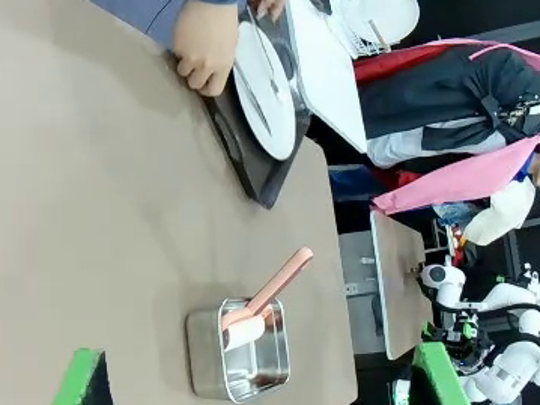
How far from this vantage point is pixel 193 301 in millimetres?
664

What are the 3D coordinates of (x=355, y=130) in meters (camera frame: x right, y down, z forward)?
(0.265, -0.223, 1.665)

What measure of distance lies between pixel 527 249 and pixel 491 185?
281.4 centimetres

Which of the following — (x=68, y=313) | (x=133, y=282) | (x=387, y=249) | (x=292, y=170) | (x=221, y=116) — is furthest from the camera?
(x=387, y=249)

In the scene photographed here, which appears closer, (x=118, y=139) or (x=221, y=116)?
(x=118, y=139)

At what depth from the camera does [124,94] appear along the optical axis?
2.019 ft

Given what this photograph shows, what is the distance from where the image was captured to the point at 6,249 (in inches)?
16.66

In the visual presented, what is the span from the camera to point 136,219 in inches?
23.38

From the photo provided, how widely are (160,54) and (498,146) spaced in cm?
159.3

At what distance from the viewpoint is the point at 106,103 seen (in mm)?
583

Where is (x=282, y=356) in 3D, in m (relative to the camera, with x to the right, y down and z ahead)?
(0.018, 0.218, 0.756)

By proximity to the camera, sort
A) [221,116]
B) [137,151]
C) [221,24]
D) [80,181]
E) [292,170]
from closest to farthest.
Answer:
1. [80,181]
2. [137,151]
3. [221,24]
4. [221,116]
5. [292,170]

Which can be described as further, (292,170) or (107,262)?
(292,170)

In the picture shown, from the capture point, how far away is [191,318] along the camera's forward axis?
63.5 centimetres

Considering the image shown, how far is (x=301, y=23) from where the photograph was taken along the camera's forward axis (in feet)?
4.525

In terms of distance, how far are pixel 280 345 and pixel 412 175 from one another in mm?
1519

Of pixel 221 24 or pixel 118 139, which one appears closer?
pixel 118 139

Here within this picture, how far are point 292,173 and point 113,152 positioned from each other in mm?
525

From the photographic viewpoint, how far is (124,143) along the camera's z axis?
0.601 metres

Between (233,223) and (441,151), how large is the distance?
1.420 metres

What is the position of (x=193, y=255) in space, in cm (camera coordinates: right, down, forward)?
(-9.7, 6.7, 68.9)

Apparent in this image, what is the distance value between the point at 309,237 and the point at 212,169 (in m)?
0.368

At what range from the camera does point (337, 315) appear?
1147 millimetres
